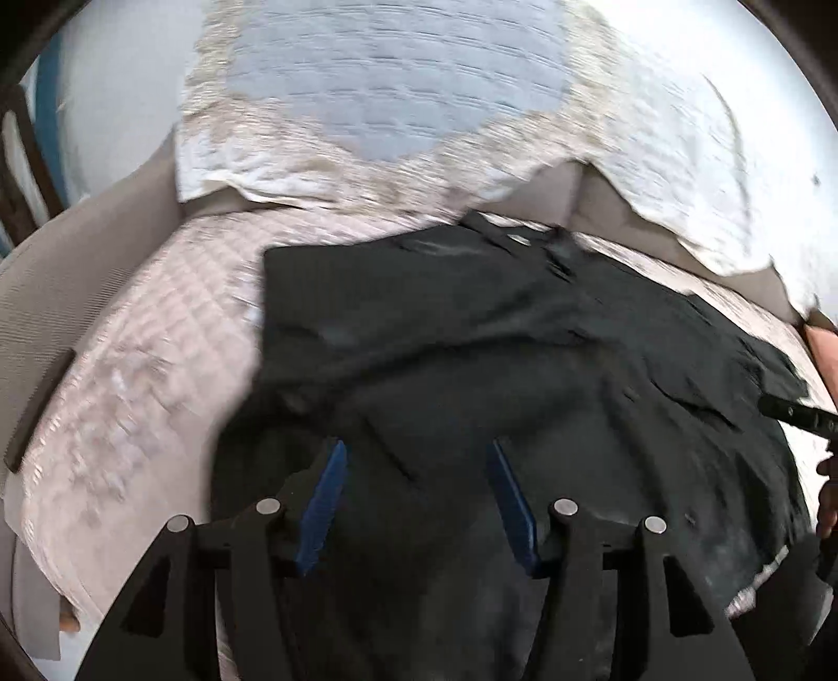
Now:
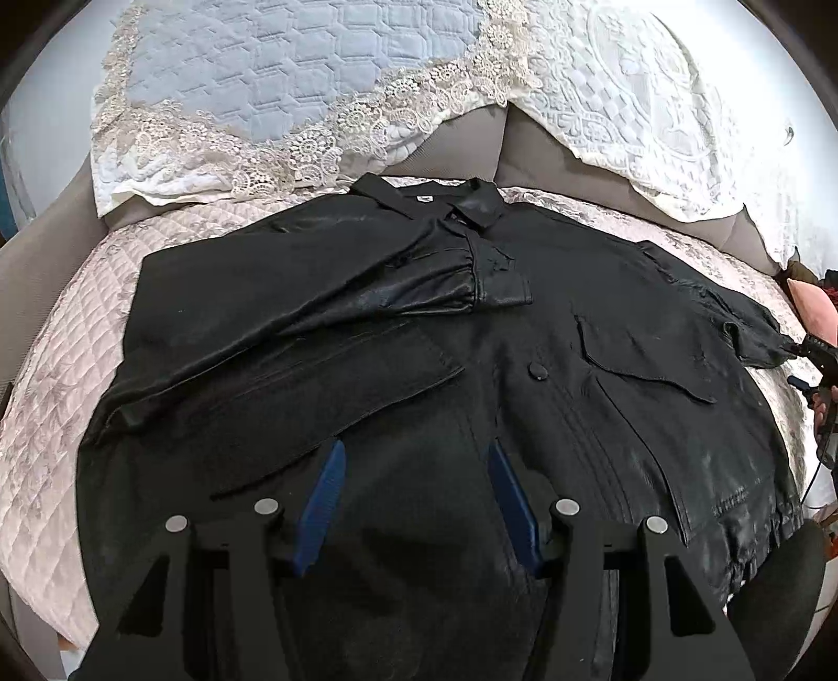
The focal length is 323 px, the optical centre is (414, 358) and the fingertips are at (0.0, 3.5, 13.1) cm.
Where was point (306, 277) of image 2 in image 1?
[446, 297]
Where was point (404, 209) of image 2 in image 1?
[512, 249]
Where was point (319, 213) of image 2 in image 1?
[438, 240]
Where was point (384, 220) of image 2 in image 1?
[496, 256]
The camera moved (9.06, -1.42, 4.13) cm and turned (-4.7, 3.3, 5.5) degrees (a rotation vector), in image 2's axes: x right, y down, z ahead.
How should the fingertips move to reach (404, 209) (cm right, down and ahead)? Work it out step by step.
Same point in image 1: (512, 249)
Lens distortion: too large to triangulate
Depth by eye ~ 31.5 cm
Right of the camera ~ -1.1 cm
Down from the camera ~ -15.7 cm
From the fingertips = (right, down, depth) - fingertips = (-1.1, -15.7, 31.5) - (0.0, 3.5, 13.1) = (-1.1, -19.2, 18.4) cm
Between the fingers? no
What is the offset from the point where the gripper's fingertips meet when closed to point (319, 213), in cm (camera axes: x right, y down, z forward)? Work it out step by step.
Same point in image 1: (438, 240)
Lens distortion: too large to triangulate
Depth by eye ~ 29.5 cm
Right of the camera ~ -9.7 cm
Down from the camera ~ -14.8 cm
From the fingertips = (right, down, depth) - fingertips = (-9.7, -14.8, 29.5) - (0.0, 3.5, 13.1) = (-9.7, -18.3, 16.4) cm
Between the fingers? no
